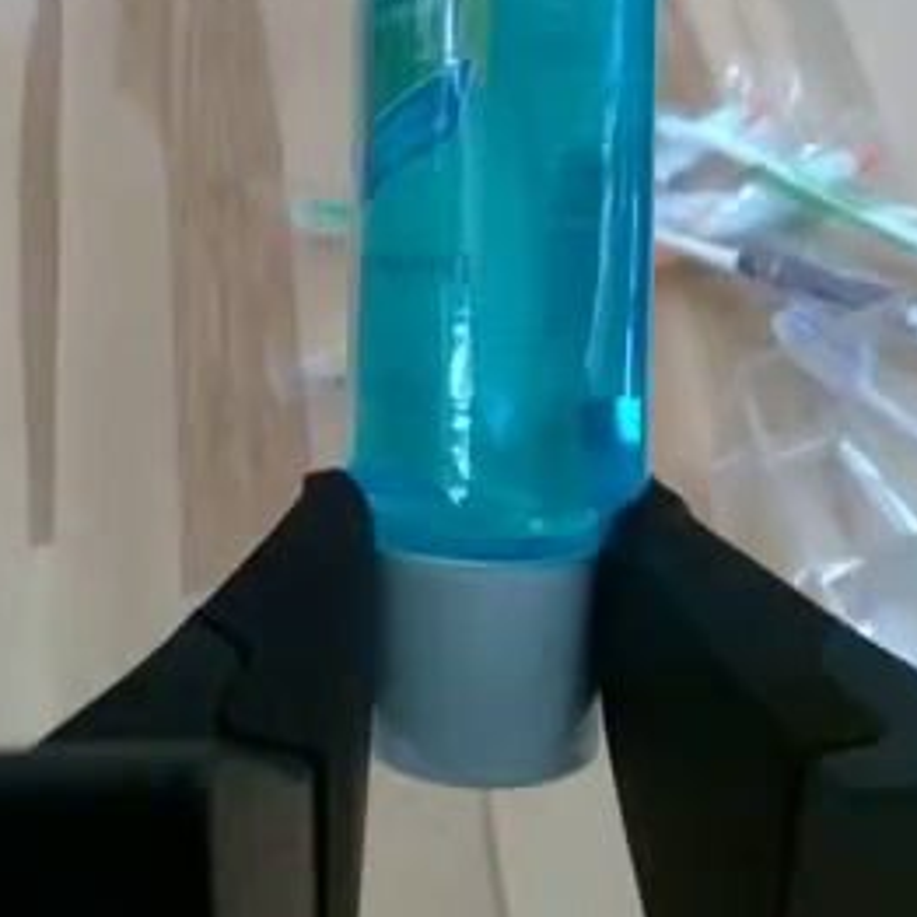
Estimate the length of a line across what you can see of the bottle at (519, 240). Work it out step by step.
True size: about 2.5 cm
Edges: (357, 239), (648, 242)
Size in pixels = sqrt((648 - 357)^2 + (242 - 239)^2) = 291 px
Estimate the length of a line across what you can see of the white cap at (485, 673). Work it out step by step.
True size: about 1.9 cm
Edges: (483, 786), (488, 565)
Size in pixels = sqrt((488 - 483)^2 + (786 - 565)^2) = 221 px
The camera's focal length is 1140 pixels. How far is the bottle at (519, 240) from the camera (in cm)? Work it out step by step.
Depth = focal length * true size / size in pixels = 1140 * 2.5 / 291 = 9.8 cm
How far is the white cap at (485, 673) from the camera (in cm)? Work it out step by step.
Depth = focal length * true size / size in pixels = 1140 * 1.9 / 221 = 9.8 cm
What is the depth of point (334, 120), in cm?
44.3
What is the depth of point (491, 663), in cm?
9.2
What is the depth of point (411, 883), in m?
0.324
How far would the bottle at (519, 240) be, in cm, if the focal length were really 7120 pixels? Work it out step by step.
Depth = focal length * true size / size in pixels = 7120 * 2.5 / 291 = 61.2 cm
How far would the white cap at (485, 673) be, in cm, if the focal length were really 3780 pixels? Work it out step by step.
Depth = focal length * true size / size in pixels = 3780 * 1.9 / 221 = 32.5 cm
